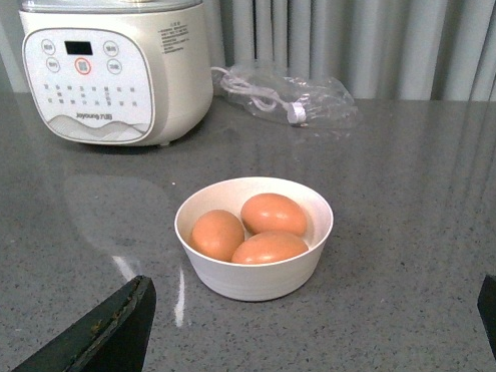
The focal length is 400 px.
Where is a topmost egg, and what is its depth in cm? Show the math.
Position in the image: (269, 212)
Opposite edges: (240, 211), (304, 215)
Span in the image = √((304 − 240)² + (215 − 211)²) = 64 px
True span ≈ 5.5 cm
Depth = focal length × true span / span in the image = 400 × 5.5 / 64 = 34.4 cm
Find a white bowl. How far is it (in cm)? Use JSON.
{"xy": [275, 280], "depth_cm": 27.0}
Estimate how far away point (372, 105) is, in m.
0.697
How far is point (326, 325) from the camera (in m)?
0.271
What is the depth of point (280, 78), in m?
0.610
